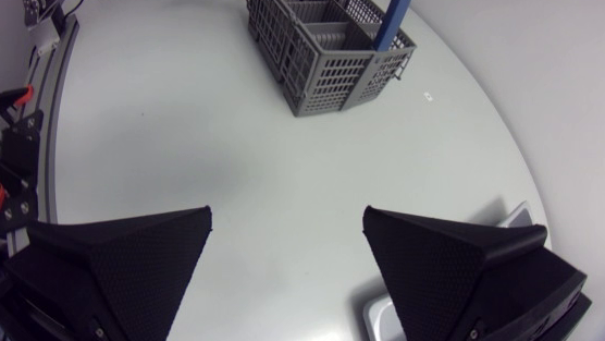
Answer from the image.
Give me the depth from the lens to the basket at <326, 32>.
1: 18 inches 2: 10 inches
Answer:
2
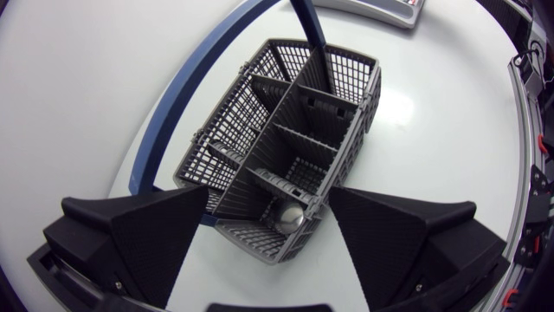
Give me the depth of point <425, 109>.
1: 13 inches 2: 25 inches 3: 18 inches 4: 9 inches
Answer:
4
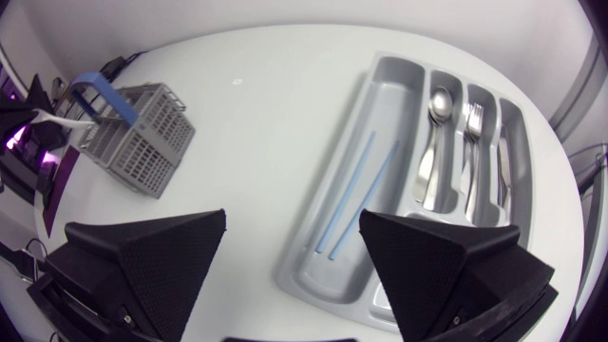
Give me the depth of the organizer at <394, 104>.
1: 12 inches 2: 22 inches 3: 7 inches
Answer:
1
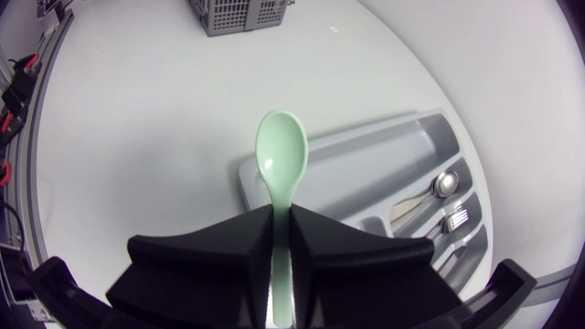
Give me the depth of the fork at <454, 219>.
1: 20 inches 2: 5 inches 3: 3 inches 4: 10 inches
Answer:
4
